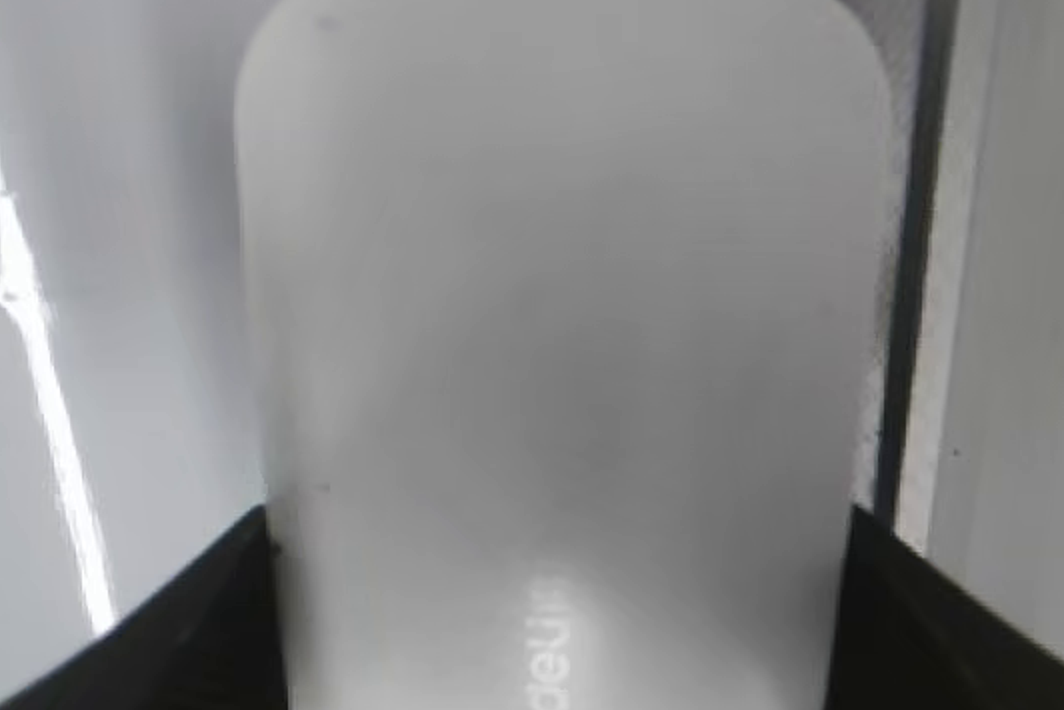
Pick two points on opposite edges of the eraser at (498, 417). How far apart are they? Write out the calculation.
True size ≈ 5.9 cm
Opposite edges: (267, 417), (861, 417)
Size in the image = 861 - 267 = 594 px
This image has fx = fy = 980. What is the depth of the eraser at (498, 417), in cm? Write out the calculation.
Distance from the camera = focal length · true size / size in the image = 980 · 5.9 / 594 = 9.7 cm
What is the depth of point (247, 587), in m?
0.098
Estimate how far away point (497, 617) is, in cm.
10.3
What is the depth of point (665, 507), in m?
0.099
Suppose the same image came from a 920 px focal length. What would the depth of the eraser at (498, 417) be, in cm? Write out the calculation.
Distance from the camera = focal length · true size / size in the image = 920 · 5.9 / 594 = 9.1 cm
